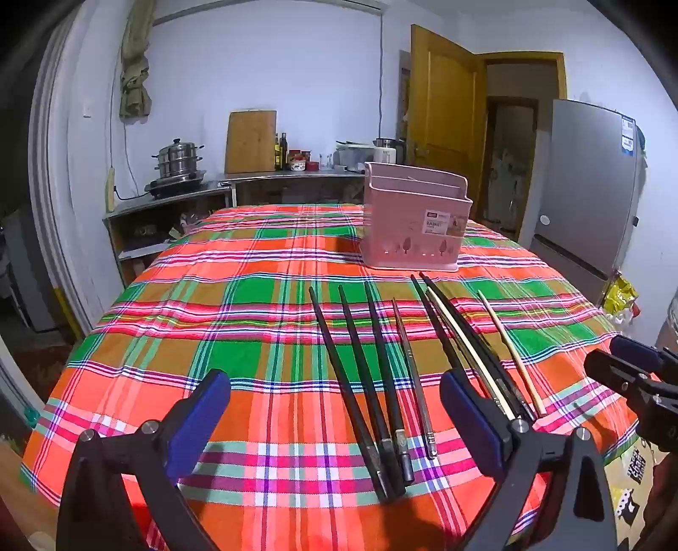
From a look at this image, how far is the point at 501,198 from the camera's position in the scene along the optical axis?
10.339 ft

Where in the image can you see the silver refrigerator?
(627, 136)

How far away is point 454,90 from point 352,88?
77.8 cm

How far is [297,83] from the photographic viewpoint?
132.4cm

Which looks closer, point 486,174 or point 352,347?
point 352,347

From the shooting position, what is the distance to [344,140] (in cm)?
165.5

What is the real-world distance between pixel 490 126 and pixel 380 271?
3732mm

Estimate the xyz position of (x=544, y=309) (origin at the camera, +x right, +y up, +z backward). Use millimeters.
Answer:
(291, -18, -277)

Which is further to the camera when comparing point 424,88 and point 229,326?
point 424,88

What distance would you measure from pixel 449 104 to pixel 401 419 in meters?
2.109

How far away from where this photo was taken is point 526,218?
2.422 metres

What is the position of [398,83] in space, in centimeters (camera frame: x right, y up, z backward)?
(49.3, 169.0, -151.4)

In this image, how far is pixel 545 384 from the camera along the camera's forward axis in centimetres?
17.3

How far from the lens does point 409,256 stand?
0.351m

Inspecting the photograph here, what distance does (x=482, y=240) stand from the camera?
1.606 ft

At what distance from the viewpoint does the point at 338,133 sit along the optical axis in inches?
63.58

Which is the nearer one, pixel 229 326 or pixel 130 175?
pixel 229 326

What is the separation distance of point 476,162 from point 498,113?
1.854m
